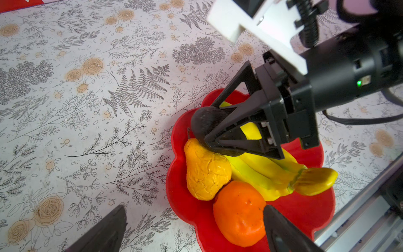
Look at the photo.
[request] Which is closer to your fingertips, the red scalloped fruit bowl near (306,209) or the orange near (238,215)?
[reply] The orange
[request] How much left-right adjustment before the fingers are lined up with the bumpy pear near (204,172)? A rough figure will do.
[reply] Right: 1 centimetre
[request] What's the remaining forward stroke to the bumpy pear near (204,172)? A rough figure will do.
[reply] 8 centimetres
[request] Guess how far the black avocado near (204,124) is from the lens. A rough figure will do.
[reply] 18 centimetres
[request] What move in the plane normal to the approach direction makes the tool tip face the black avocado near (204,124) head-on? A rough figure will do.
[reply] Right: 1 centimetre; up: 1 centimetre
